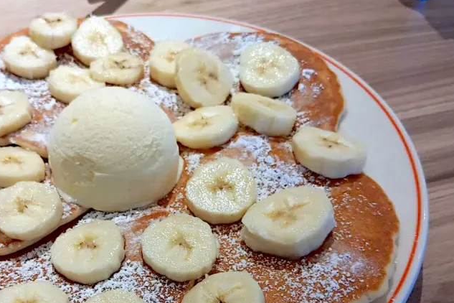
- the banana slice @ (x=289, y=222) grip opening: 4.3 cm
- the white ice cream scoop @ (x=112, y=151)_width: 6.4 cm
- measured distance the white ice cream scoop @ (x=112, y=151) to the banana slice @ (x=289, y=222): 9.2 cm
